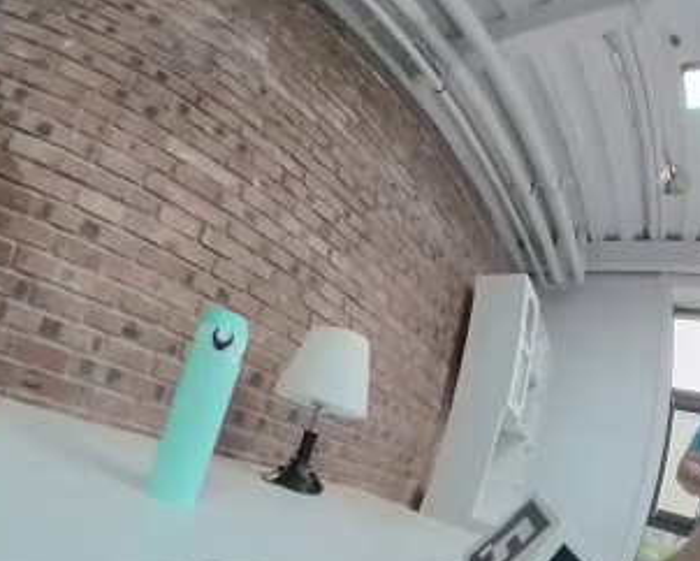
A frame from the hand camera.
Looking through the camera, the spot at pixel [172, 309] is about 739 mm away.
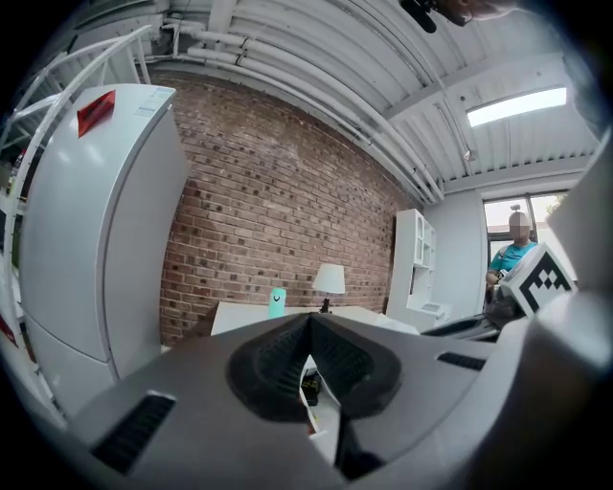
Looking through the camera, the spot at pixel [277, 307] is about 519 mm away.
